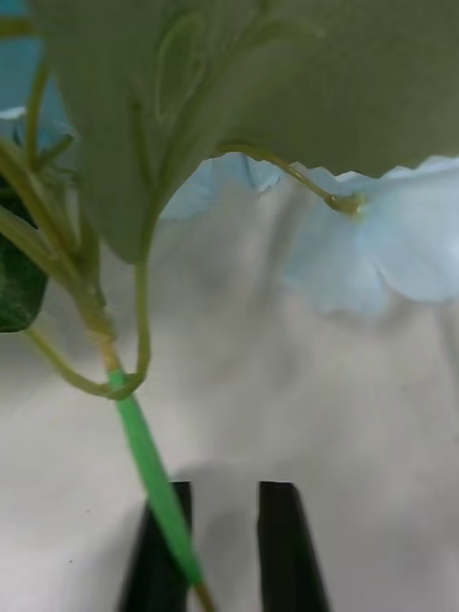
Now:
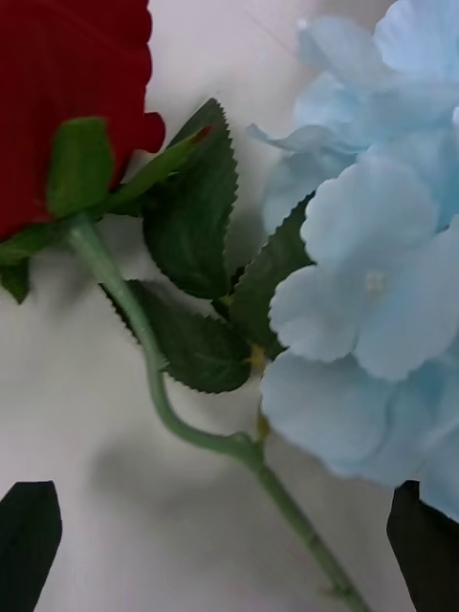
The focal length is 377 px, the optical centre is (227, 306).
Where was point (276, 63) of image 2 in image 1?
out of view
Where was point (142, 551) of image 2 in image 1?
[289, 368]
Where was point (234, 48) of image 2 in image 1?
out of view
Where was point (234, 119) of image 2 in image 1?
out of view
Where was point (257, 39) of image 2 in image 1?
out of view
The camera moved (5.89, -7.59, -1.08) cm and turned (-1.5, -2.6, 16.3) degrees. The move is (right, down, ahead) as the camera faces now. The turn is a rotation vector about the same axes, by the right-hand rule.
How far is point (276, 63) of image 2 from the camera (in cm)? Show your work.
Match in image 1: out of view, so can't triangulate
Estimated depth ≈ 14.3 cm
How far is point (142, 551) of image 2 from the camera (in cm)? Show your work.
Match in image 1: (289, 368)
Lens distortion: small
Corrected for the turn = (289, 368) rotated by (1.5, 2.6, -16.3) degrees = (320, 336)
Shift in y = 336 - 551 = -215 px
Pixels from centre = 336 - 306 = 30 px
Depth = (focal length · move down - pixels from centre · move ahead) / shift = (377 · (-7.59) - 30 · (-1.08)) / (-215) = (-2861.43 - (-32.4)) / (-215) = -2829.03 / (-215) = 13.2 cm
